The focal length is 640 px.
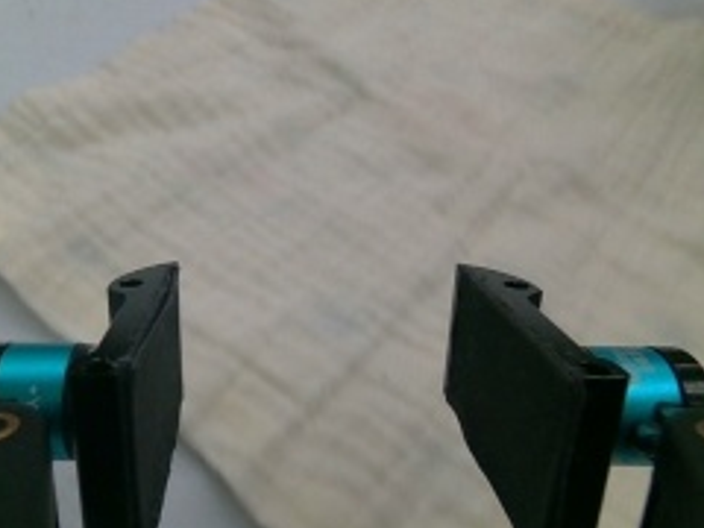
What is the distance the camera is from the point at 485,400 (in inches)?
3.76

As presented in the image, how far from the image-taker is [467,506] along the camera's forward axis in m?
0.155

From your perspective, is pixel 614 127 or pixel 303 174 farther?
pixel 614 127

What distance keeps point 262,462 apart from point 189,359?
1.37 inches

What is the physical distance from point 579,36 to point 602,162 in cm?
9.3

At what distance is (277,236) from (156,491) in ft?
0.420

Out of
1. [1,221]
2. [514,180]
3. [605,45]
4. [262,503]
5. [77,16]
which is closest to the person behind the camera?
[262,503]

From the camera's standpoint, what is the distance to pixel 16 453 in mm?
59

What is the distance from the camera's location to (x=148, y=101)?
23.6cm

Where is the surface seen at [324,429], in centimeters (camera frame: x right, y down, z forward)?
(-0.7, 4.2, 16.1)

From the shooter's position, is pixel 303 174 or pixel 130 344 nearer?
pixel 130 344

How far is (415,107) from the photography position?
0.859 feet

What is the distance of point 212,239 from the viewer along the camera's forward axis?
0.196 metres

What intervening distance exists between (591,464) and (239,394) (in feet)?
0.340

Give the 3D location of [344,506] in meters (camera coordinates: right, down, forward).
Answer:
(-0.002, 0.057, 0.149)

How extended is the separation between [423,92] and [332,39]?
4.9 centimetres

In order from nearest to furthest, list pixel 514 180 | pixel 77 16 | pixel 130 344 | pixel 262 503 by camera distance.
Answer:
pixel 130 344, pixel 262 503, pixel 514 180, pixel 77 16

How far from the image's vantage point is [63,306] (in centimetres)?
17.0

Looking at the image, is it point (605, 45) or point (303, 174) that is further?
point (605, 45)

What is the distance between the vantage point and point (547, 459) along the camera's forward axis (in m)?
0.079

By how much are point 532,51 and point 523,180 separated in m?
0.094

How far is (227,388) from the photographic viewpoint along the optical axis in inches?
6.41

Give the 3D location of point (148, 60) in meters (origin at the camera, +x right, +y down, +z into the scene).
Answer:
(-0.083, -0.083, 0.252)
